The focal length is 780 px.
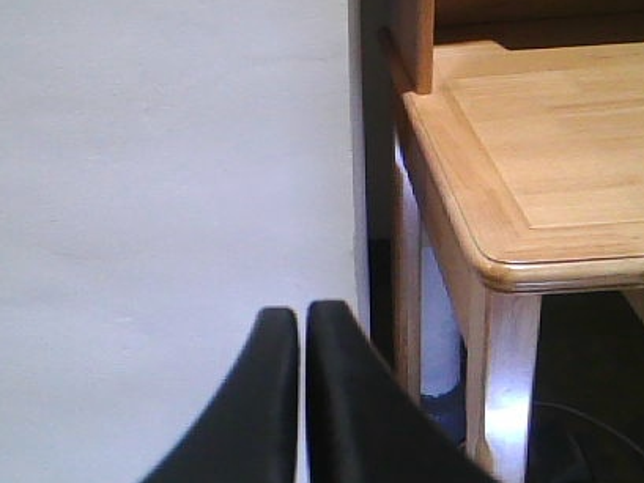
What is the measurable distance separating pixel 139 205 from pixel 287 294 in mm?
181

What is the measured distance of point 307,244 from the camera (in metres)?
0.782

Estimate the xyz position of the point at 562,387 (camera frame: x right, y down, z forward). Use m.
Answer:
(0.390, 0.235, 1.316)

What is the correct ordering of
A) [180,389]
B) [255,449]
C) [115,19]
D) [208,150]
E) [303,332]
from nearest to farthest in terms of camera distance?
[255,449] < [303,332] < [115,19] < [208,150] < [180,389]

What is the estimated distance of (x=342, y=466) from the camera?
0.083 meters

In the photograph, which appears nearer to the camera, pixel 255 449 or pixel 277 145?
pixel 255 449

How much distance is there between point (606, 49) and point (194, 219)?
0.458m

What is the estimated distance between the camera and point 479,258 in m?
0.508

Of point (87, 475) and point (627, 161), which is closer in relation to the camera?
point (627, 161)

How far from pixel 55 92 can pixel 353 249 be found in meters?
0.333

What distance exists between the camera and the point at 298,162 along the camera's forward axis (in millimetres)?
745

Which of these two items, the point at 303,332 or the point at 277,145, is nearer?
the point at 303,332

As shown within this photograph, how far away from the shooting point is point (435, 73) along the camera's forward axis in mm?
763

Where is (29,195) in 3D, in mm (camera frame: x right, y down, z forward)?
(-302, -47, 800)

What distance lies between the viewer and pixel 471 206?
55.3 centimetres

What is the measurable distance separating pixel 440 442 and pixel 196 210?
0.757m

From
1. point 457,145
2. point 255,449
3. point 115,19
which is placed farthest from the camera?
point 115,19

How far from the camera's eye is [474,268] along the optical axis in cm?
51.5

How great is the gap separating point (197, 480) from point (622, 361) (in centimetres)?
139.8

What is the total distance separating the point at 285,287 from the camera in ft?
2.670

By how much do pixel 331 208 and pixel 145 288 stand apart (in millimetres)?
242

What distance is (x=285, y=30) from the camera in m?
0.691

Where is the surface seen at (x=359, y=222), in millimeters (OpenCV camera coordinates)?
(38, -19, 788)
